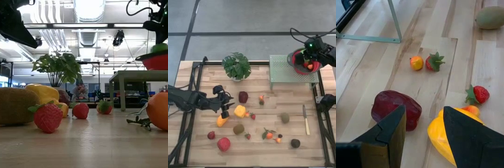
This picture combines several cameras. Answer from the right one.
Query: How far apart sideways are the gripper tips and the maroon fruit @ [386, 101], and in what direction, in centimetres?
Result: Left: 5.0 centimetres.
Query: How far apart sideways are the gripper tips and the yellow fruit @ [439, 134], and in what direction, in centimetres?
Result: Right: 2.8 centimetres.
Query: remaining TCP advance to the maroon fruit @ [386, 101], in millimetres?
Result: 121 millimetres.
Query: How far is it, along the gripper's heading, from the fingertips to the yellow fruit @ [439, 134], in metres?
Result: 0.071 metres.
